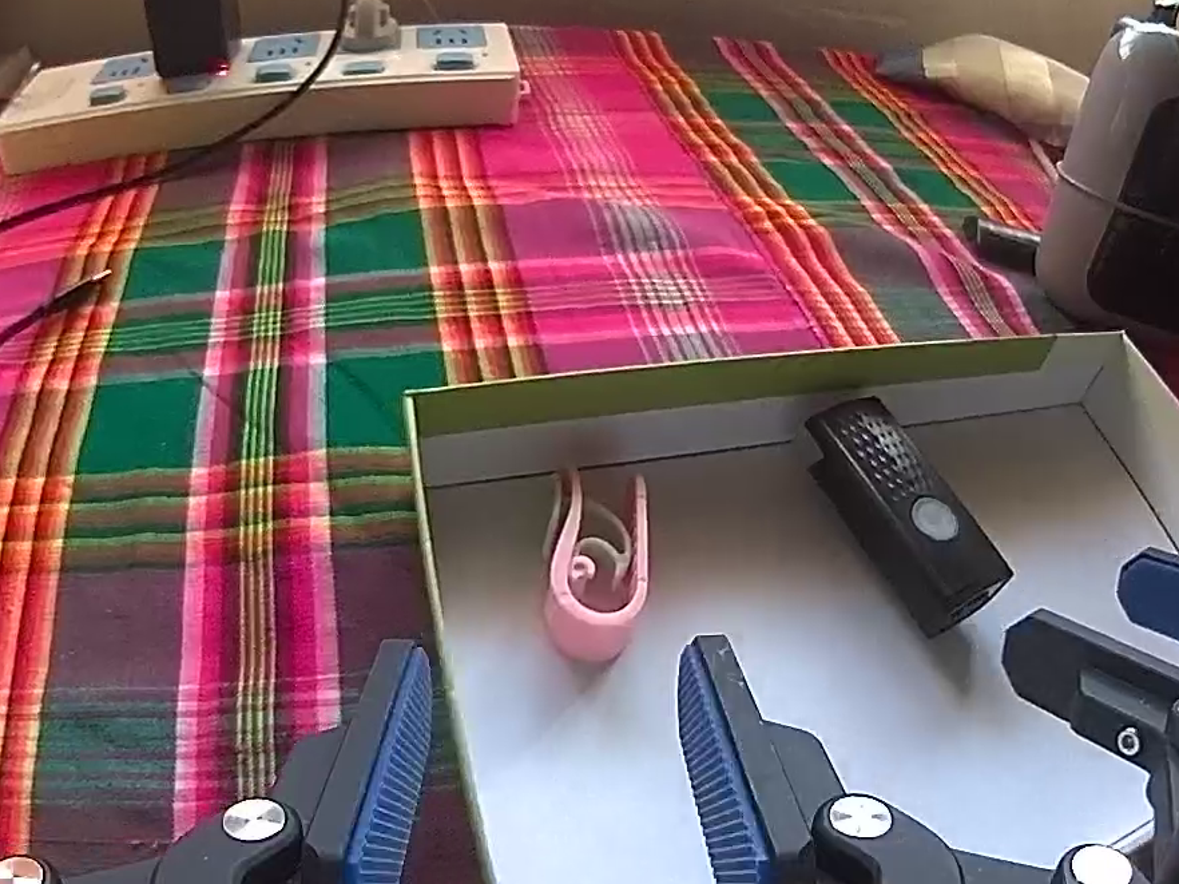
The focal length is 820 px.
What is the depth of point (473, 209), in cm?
29.7
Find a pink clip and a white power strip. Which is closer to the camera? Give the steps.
Pink clip: pixel (599, 577), depth ≈ 18.6 cm
White power strip: pixel (451, 75), depth ≈ 33.2 cm
Comparison: 18.6 < 33.2
Closer to the camera: pink clip
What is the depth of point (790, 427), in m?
0.23
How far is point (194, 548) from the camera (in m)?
0.19
